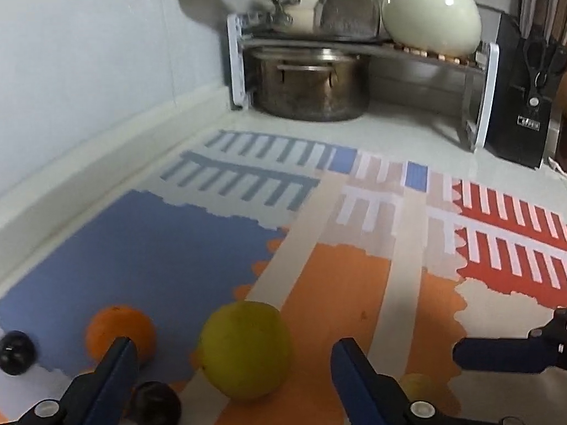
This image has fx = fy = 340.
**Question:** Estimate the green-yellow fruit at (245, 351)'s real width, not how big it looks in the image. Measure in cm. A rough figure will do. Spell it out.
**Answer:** Four centimetres.

